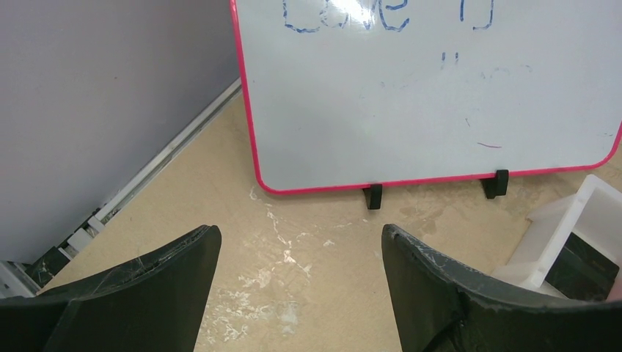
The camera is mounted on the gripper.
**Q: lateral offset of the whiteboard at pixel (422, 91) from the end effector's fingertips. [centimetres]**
right 11.7

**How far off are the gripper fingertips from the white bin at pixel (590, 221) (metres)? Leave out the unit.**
0.375

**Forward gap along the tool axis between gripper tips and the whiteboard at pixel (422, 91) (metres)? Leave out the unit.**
0.203

